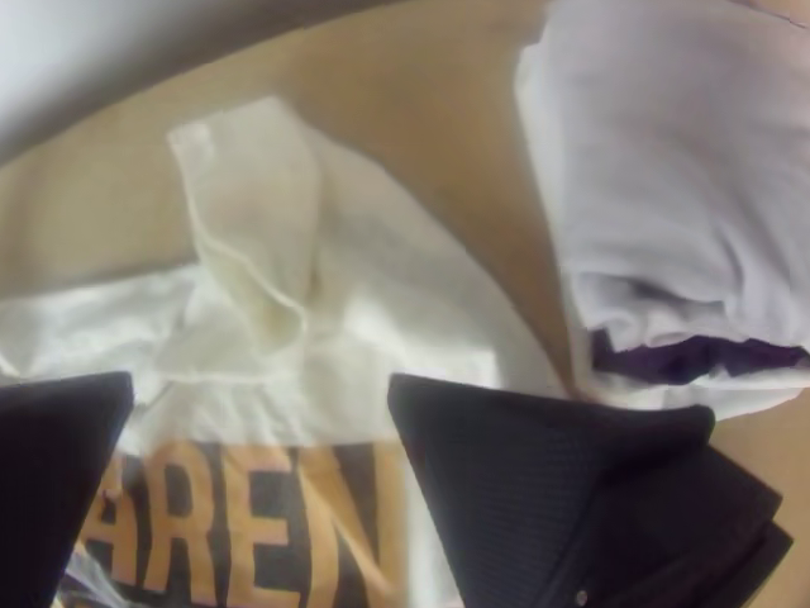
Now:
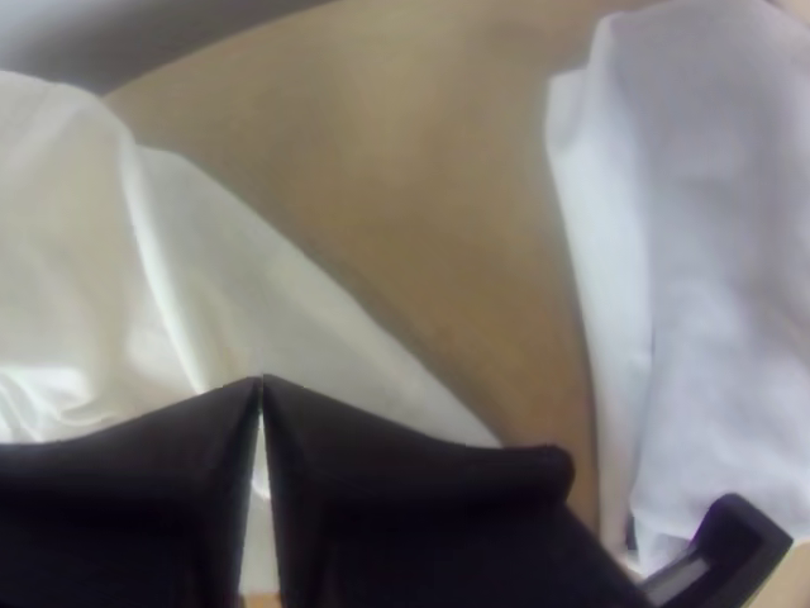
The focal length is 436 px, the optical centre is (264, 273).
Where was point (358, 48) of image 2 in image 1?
[399, 32]
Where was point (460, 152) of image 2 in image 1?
[457, 91]
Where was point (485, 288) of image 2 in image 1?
[470, 167]
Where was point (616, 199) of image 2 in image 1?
[551, 108]
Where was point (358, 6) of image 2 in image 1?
[401, 8]
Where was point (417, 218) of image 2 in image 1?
[428, 126]
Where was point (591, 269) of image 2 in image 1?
[542, 158]
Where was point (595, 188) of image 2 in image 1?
[539, 105]
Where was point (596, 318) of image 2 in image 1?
[549, 190]
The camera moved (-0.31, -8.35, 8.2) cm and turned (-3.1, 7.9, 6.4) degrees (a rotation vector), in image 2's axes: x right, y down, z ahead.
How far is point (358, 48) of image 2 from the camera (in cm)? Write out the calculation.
In image 1: (399, 32)
Lens distortion: too large to triangulate
Depth ≈ 15.8 cm
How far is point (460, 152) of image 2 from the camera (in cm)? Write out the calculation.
In image 1: (457, 91)
Lens distortion: too large to triangulate
Depth ≈ 14.3 cm
